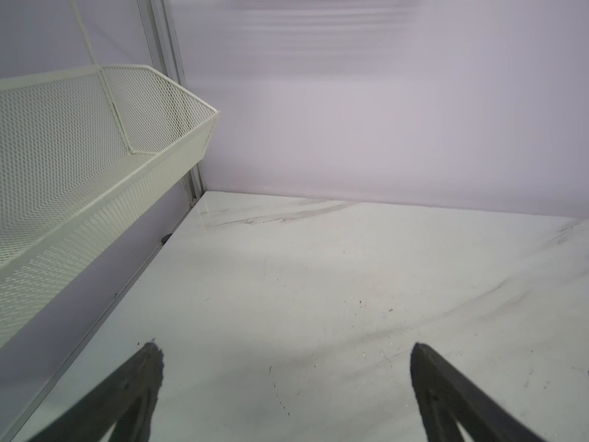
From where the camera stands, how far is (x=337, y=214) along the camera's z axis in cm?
45.3

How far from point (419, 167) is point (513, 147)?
14.3 cm

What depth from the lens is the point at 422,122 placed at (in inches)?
16.69

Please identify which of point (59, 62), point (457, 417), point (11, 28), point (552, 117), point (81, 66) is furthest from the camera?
point (552, 117)

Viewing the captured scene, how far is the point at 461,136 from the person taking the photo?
42.7 centimetres

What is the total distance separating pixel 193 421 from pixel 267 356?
0.080 m

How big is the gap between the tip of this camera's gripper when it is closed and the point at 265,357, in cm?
18.4

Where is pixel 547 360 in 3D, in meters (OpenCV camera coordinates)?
(0.254, 0.130, 0.257)

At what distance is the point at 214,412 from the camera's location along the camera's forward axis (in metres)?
0.221

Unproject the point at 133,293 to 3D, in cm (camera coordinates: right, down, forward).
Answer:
(-20.9, 8.8, 31.8)

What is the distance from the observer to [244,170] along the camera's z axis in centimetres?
52.2

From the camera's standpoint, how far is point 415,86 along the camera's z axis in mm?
398

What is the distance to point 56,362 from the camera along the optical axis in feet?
0.848

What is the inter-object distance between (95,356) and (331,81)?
1.534ft

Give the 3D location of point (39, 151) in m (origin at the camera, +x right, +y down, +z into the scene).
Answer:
(-0.229, -0.058, 0.217)

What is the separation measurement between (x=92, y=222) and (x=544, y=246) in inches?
21.89

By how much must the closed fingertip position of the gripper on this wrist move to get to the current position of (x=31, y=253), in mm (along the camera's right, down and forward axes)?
(-118, -35, 17)

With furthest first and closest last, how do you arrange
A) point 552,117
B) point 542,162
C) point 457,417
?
1. point 542,162
2. point 552,117
3. point 457,417

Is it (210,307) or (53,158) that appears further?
(210,307)

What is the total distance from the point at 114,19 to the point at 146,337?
378 mm

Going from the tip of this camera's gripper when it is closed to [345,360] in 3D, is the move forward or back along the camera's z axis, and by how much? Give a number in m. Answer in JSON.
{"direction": "forward", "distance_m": 0.161}

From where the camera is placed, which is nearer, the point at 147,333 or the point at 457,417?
the point at 457,417

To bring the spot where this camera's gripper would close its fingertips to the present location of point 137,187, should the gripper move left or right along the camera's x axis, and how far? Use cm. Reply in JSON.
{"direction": "left", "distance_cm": 11.2}

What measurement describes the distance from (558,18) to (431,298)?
1.251 feet

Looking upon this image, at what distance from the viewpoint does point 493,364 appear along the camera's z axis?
0.832 ft

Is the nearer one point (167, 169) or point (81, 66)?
point (167, 169)

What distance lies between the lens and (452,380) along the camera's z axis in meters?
0.076
